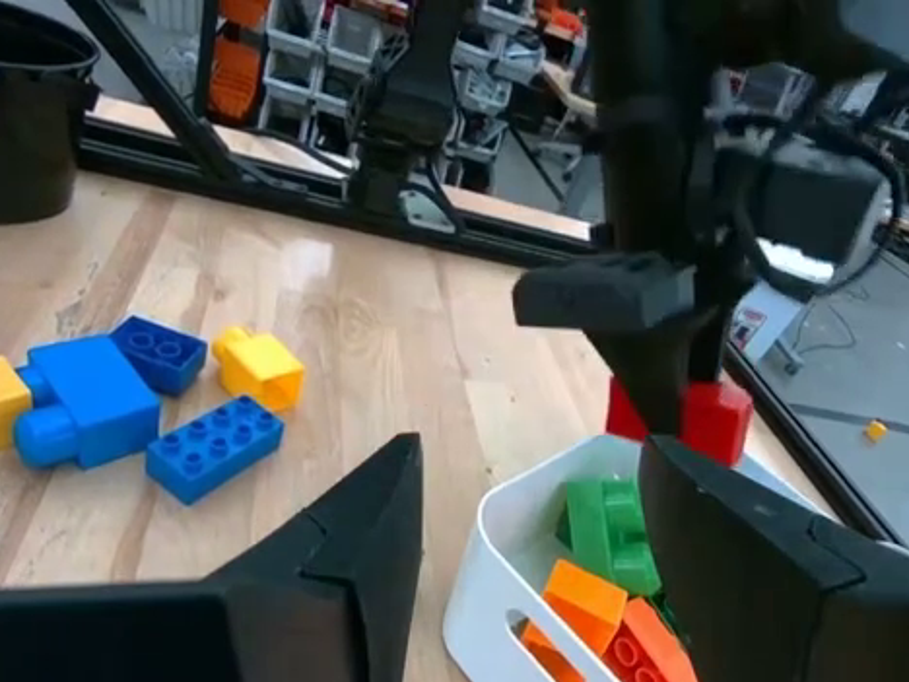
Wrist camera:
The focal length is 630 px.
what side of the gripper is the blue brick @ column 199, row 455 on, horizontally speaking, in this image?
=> left
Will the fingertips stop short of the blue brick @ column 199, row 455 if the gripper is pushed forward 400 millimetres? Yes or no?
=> no
